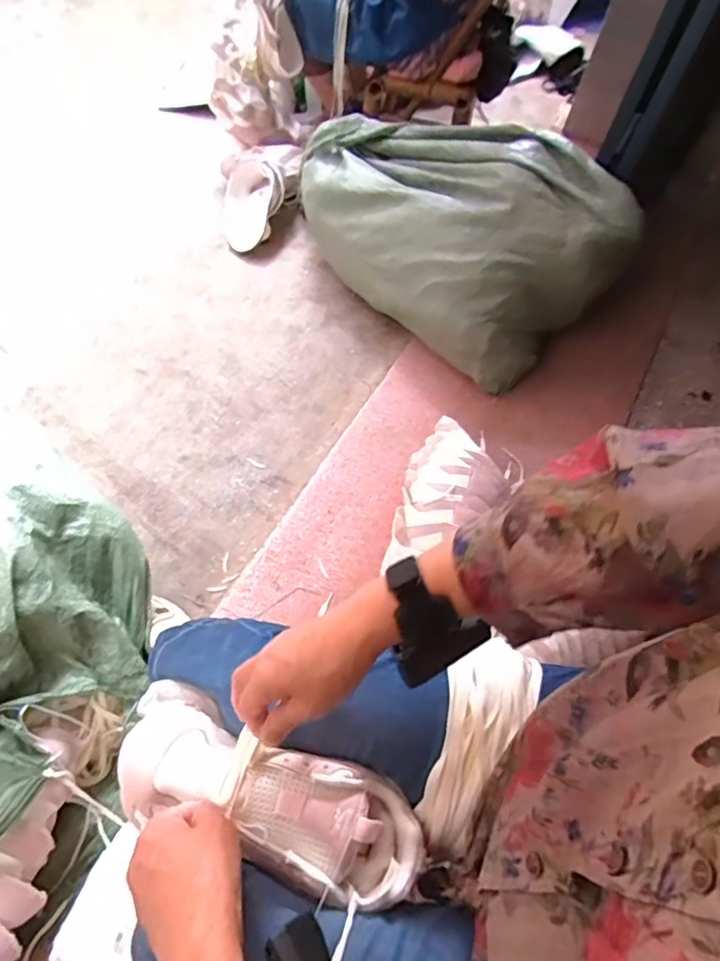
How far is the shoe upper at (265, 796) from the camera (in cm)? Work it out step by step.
Opposite edges: (121, 751), (423, 865)
Physical size: about 25.5 cm
Apparent size = sqrt((423 - 121)^2 + (865 - 751)^2) = 323 px
Focal length: about 560 px
Depth = focal length * physical size / apparent size = 560 * 25.5 / 323 = 44.2 cm
